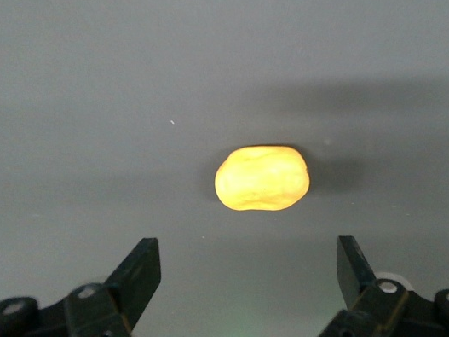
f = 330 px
(1) Tell me the width of the potato located at x=261, y=177 in the real world. [cm] A rough figure will do. Number only.
Solution: 6
(2) how big is the potato located at x=261, y=177 lengthwise
[cm] A rough figure will do. Number only.
Solution: 9
(3) Not the pixel distance, the real one: how far is the dark grey counter located at x=267, y=30 from the potato located at x=261, y=177, in cm? A rough figure will do. Number only.
Solution: 14
(4) distance from camera to the potato located at x=261, y=177, in cm? A rough figure will do. Number only.
Solution: 30
